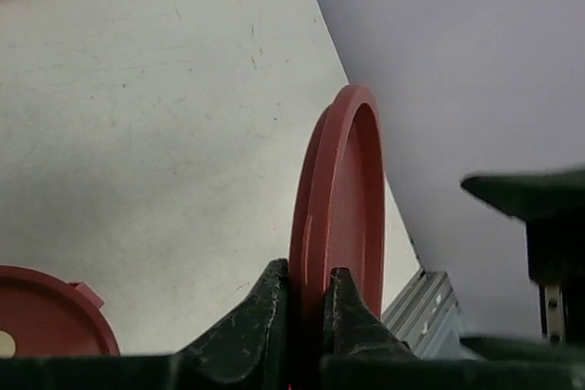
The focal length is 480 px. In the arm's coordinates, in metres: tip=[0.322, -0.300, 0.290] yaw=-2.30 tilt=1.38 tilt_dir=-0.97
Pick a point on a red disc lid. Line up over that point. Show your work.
Red disc lid: pixel (11, 310)
Spot straight below the gripper: (32, 334)
Error right in the image ≈ -0.014 m
Error up in the image ≈ 0.011 m
Image right, in the arm's axes = (cos(yaw), sin(yaw)) = (cos(-2.30), sin(-2.30)) = (-0.666, -0.746)
Image up, in the arm's axes = (-sin(yaw), cos(yaw)) = (0.746, -0.666)
Move = error right * image right + error up * image up = -0.014 * (-0.666, -0.746) + 0.011 * (0.746, -0.666) = (0.018, 0.003) m
New position = tip + move = (0.322, -0.300) + (0.018, 0.003) = (0.340, -0.297) m
Distance to move = sqrt(0.018^2 + 0.003^2) = 0.018 m
Lined up already (within 0.02 m)? 0.018 < 0.02, so yes
